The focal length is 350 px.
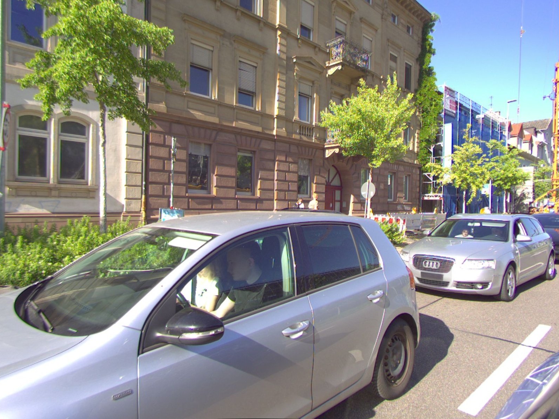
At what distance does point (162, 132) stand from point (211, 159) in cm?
222

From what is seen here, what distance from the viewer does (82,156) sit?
1048 cm

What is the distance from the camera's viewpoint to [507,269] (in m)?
5.88

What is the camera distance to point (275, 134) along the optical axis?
50.8 feet

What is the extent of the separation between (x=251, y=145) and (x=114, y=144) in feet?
18.7

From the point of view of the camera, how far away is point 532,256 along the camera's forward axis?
6.69 meters

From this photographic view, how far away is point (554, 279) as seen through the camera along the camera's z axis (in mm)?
7786

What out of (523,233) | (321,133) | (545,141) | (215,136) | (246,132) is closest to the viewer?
(523,233)

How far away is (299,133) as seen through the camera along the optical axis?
16.7 m

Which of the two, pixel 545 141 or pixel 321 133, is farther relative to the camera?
pixel 545 141

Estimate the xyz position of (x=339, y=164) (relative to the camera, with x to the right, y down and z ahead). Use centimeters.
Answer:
(334, -247, 1978)

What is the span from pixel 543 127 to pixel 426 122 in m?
41.3

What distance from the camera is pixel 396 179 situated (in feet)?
78.2

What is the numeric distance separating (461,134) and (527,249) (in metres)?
23.0

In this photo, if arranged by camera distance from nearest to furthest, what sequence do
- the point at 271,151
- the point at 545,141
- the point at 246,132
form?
the point at 246,132 < the point at 271,151 < the point at 545,141

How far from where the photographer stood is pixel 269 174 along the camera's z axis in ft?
50.8

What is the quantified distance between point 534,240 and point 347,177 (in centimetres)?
1338

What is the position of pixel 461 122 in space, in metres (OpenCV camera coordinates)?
(13.57, -6.29, 26.80)

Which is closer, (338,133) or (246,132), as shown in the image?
(246,132)

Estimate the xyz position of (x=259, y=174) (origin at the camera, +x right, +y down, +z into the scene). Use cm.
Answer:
(-89, -148, 1514)

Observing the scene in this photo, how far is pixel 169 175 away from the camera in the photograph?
12173 millimetres

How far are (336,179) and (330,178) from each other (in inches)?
24.3

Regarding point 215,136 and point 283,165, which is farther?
point 283,165
